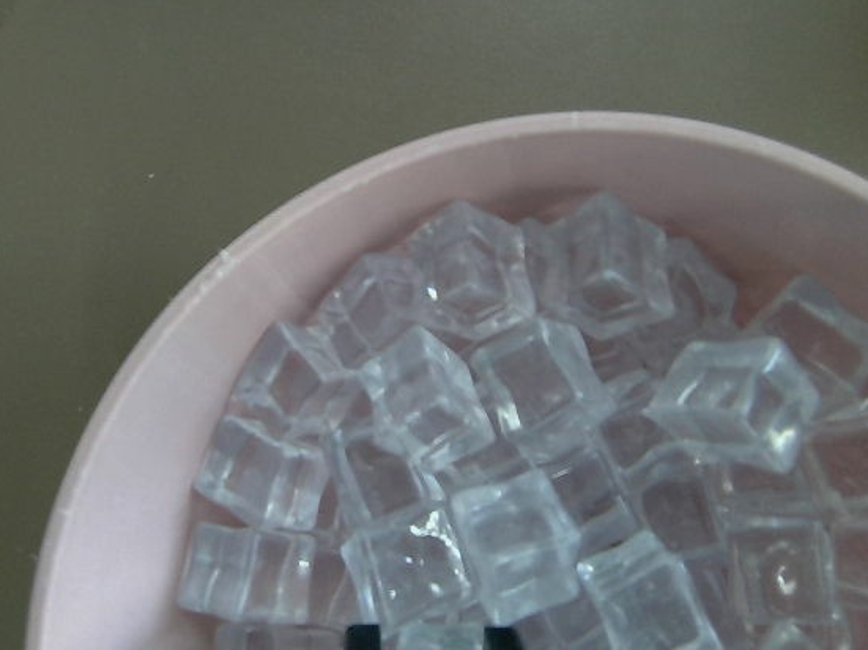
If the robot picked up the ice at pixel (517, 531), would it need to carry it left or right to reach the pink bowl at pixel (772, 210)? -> right
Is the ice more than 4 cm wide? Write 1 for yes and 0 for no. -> 0
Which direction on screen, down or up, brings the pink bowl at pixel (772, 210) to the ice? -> down
